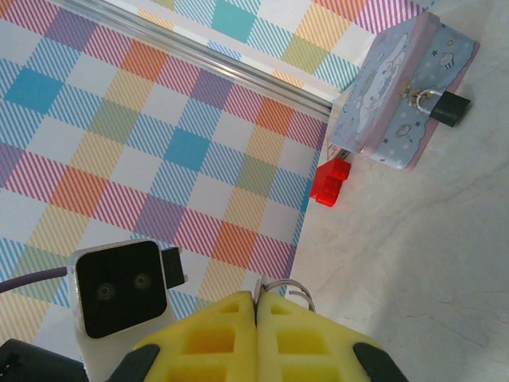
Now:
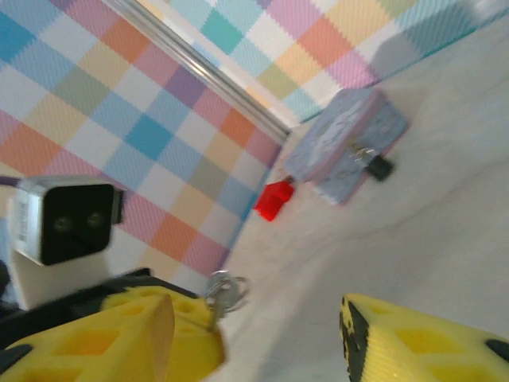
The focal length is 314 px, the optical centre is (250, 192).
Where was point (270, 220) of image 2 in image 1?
[330, 204]
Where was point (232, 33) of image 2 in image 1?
[243, 16]
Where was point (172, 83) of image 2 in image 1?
[197, 90]
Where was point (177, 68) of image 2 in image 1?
[199, 72]
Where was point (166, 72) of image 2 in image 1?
[189, 80]
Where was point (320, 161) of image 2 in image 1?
[371, 122]
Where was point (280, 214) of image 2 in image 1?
[340, 195]
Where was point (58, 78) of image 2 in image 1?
[91, 115]
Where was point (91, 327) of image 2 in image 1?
on the gripper
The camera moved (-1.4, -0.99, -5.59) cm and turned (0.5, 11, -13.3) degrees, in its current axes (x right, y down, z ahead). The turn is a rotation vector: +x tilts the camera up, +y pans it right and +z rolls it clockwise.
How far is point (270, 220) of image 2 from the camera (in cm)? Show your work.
Match in image 1: (330, 204)
Lens distortion: small
Without the rotation = (330, 204) rotated by (-0.5, -11, 13.3) degrees = (264, 217)
Disparity in x = 264 - 270 = -6 px, too small to triangulate
Estimated depth ≈ 64.5 cm
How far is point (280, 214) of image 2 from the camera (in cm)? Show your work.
Match in image 1: (340, 195)
Lens distortion: small
Without the rotation = (340, 195) rotated by (-0.5, -11, 13.3) degrees = (275, 211)
Disparity in x = 275 - 280 = -5 px, too small to triangulate
Estimated depth ≈ 63.7 cm
